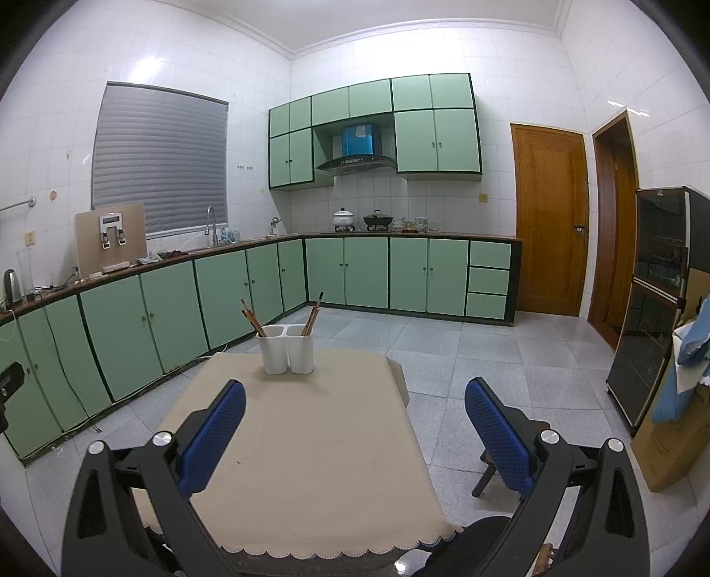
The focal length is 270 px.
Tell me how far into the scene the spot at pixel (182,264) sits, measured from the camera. 1542 millimeters
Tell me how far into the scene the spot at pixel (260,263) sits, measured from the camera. 2225 millimeters
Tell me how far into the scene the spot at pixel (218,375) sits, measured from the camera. 711 millimeters
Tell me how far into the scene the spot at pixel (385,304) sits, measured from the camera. 2636 millimeters
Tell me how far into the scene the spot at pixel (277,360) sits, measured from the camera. 712 millimeters
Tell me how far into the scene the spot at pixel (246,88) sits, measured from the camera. 2214 millimeters
